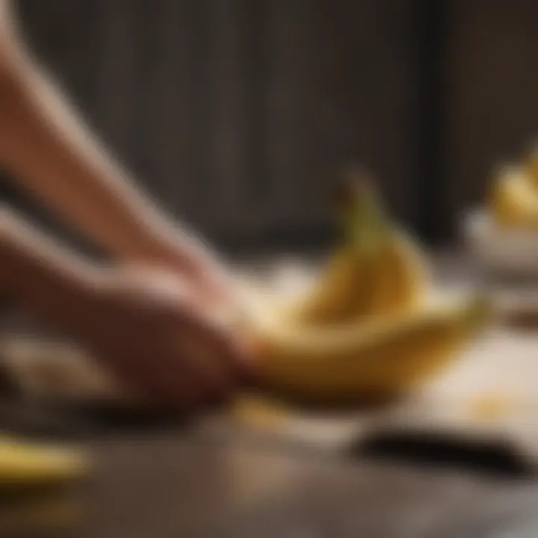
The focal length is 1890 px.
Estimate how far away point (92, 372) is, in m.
1.418
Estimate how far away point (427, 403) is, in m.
1.323
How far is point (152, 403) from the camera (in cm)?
131.2
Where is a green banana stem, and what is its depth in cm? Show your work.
Pixel: (364, 217)
Endpoints: (360, 181), (368, 247)
Size in the image = √((368 − 360)² + (247 − 181)²) = 66 px
Real size ≈ 5.0 cm
Depth = focal length × real size ÷ size in the image = 1890 × 5.0 ÷ 66 = 143.2 cm
